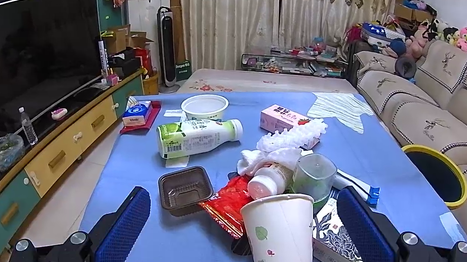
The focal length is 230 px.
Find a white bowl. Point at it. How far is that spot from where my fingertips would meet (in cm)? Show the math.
Where the fingertips would meet: pixel (239, 187), depth ≈ 13.1 cm
White bowl: pixel (204, 106), depth ≈ 47.1 cm
Forward = object depth − fingertip depth = 47.1 − 13.1 = 34.0 cm
Right of the fingertips ≈ -7.4 cm
Down from the fingertips ≈ -8.0 cm
Distance = √(forward² + right² + down²) = √(34.0² + (-7.4)² + (-8.0)²) = 35.7 cm
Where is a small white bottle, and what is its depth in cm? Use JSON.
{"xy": [272, 178], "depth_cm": 28.8}
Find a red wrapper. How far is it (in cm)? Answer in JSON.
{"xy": [224, 205], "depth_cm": 26.5}
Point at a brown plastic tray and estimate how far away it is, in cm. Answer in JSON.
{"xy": [185, 188], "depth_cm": 30.5}
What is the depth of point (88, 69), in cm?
163.0
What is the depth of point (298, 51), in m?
2.604
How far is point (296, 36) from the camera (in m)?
2.754
